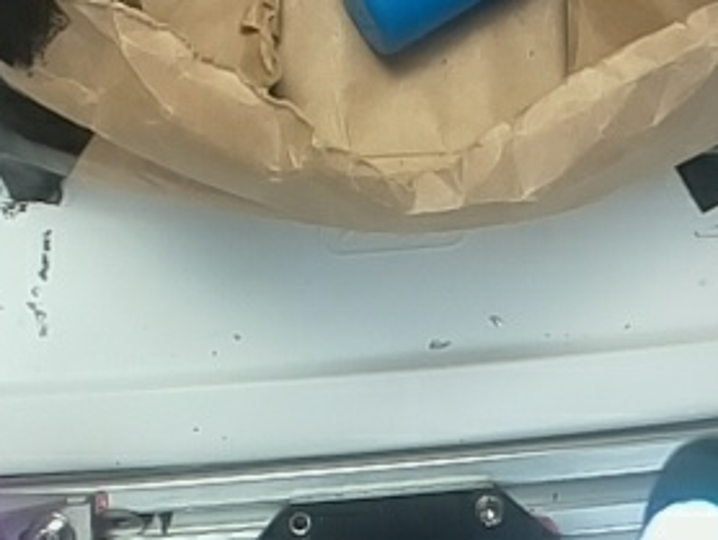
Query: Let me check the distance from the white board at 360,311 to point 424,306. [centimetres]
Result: 2.2 cm
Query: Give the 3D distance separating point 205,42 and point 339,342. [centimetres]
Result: 11.2 cm
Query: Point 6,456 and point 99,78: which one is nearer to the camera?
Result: point 99,78
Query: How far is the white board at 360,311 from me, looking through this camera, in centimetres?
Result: 29.2 cm
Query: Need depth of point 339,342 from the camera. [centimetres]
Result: 29.2 cm
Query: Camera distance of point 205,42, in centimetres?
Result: 28.5 cm
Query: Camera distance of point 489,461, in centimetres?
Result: 29.4 cm
